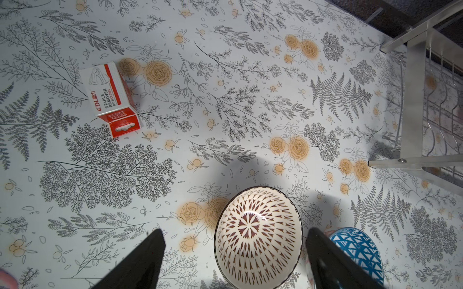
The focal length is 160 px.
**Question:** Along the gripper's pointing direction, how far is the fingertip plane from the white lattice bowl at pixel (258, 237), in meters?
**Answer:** The approach-axis offset between the TCP and the white lattice bowl at pixel (258, 237) is 0.093m.

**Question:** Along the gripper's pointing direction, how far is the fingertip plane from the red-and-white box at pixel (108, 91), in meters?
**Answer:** The approach-axis offset between the TCP and the red-and-white box at pixel (108, 91) is 0.146m.

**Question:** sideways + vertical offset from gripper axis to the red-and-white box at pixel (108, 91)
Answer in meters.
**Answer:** The sideways and vertical offset from the gripper's axis to the red-and-white box at pixel (108, 91) is 0.156m left and 0.051m up.

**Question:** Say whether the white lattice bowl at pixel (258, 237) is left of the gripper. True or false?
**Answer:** false

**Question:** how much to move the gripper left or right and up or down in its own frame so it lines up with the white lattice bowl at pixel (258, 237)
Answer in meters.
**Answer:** Aligning the claw with the white lattice bowl at pixel (258, 237) in the gripper's own frame takes 0.036m right and 0.135m down.

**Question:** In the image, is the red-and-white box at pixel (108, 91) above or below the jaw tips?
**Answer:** In the image, the red-and-white box at pixel (108, 91) is above the jaw tips.

